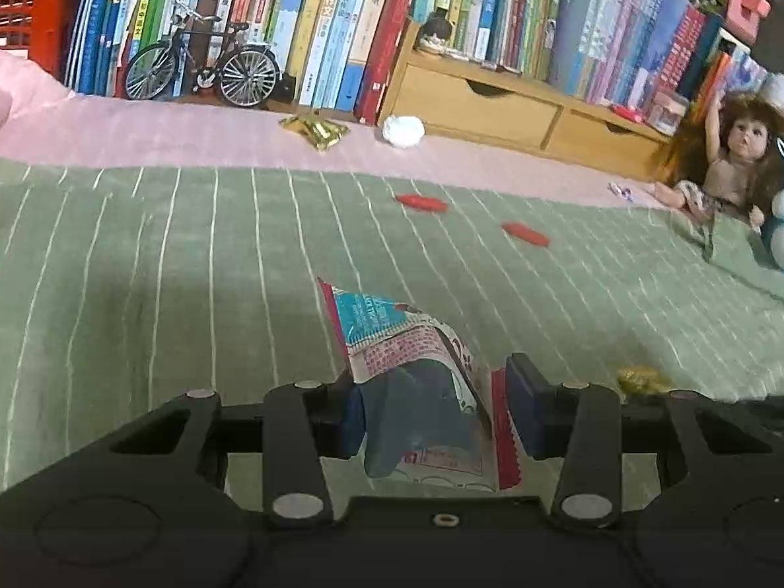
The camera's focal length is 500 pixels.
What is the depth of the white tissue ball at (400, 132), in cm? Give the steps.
Physical size ≈ 4.4 cm
Endpoints: (382, 132), (424, 132)
Size in pixels = 424 − 382 = 42 px
Distance = focal length × physical size ÷ size in pixels = 500 × 4.4 ÷ 42 = 52.4 cm
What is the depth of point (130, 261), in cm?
24.1
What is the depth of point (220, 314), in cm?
23.9
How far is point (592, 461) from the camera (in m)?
0.07
